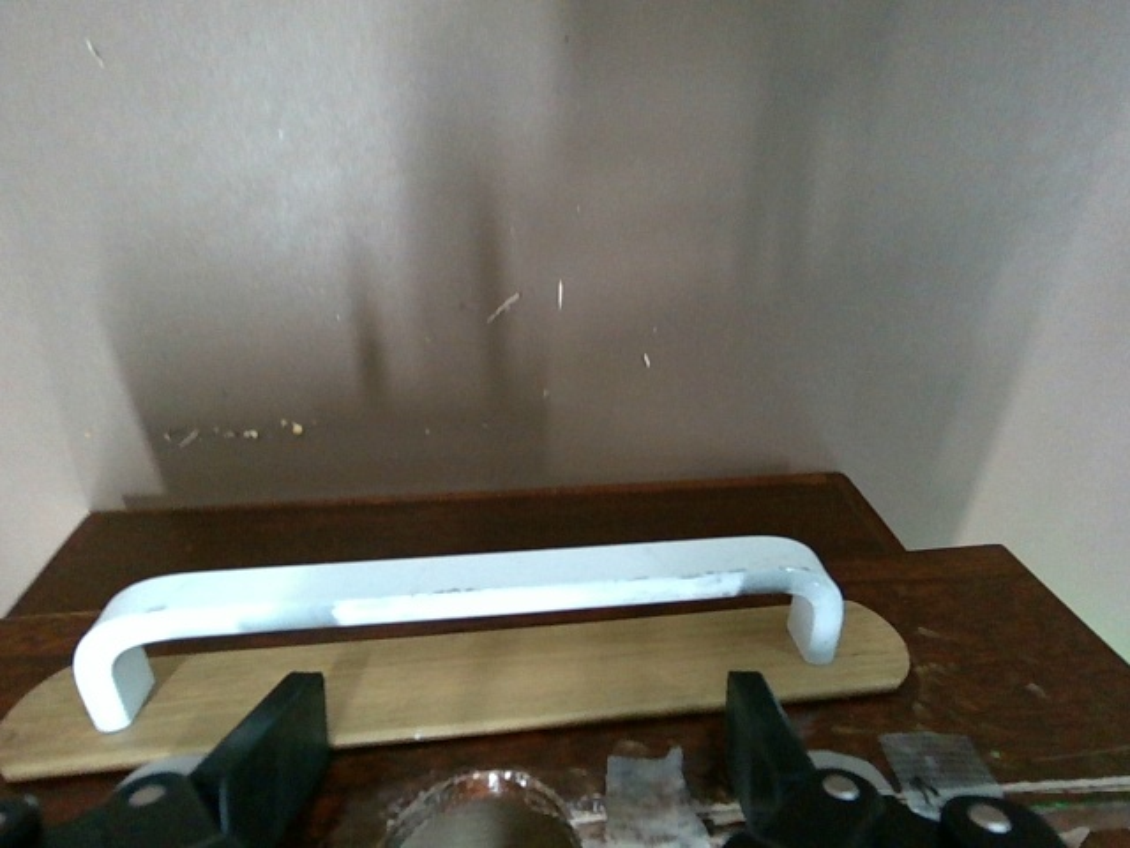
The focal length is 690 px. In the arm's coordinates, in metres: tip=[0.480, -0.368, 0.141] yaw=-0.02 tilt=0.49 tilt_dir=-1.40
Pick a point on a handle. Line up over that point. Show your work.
Handle: pixel (276, 599)
Going straight down, the gripper lands at: (507, 392)
Offset right in the picture ≈ -0.054 m
Offset up in the picture ≈ 0.031 m (measured parallel to the ground, though from here the point appears below the landing spot)
Picture right, in the arm's axes = (cos(yaw), sin(yaw)) = (cos(-0.02), sin(-0.02)) = (1.000, -0.020)
Picture up, in the arm's axes = (-sin(yaw), cos(yaw)) = (0.020, 1.000)
Move = offset right * picture right + offset up * picture up = -0.054 * (1.000, -0.020) + 0.031 * (0.020, 1.000) = (-0.053, 0.032) m
Goal = tip + move = (0.480, -0.368) + (-0.053, 0.032) = (0.427, -0.336) m
Distance to move = sqrt((-0.053)^2 + 0.032^2) = 0.062 m
Lined up before the move (within 0.02 m)? 0.062 >= 0.02, so no
